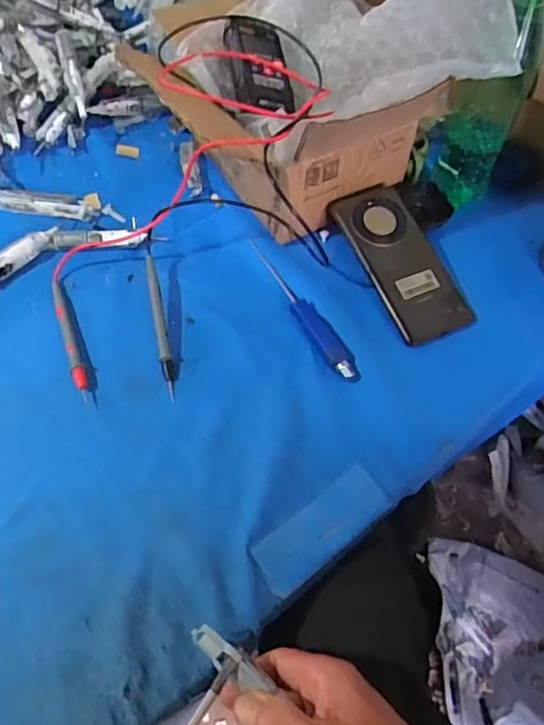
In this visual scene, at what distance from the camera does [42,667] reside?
381mm

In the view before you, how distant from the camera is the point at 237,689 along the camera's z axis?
0.359 meters

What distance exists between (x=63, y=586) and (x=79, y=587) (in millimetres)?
11

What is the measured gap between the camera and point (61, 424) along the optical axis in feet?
1.556

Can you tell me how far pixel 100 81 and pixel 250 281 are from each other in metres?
0.323

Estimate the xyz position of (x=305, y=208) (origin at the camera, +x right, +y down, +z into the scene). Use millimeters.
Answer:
(33, -150, 558)

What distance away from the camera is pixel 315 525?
426mm

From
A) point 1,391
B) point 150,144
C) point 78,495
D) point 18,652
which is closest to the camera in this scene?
point 18,652

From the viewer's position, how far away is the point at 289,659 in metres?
0.375

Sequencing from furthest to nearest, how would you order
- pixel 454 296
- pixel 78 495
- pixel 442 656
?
pixel 442 656, pixel 454 296, pixel 78 495

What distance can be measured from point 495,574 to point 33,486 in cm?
83.2

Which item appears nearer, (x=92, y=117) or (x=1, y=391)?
(x=1, y=391)

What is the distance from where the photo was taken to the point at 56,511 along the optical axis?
0.436 m

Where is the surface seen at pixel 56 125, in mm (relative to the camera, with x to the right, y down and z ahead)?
(-246, -271, 653)

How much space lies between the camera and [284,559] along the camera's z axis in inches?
16.34

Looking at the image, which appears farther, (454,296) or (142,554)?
(454,296)

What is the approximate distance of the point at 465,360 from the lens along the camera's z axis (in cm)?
51.7

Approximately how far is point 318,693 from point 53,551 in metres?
0.211

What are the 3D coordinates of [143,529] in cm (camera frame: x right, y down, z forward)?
(-9.7, 12.6, 43.1)

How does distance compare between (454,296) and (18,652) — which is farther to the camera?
(454,296)

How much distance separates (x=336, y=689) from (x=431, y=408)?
238 millimetres

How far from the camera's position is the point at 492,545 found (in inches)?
39.95

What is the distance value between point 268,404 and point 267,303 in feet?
0.348
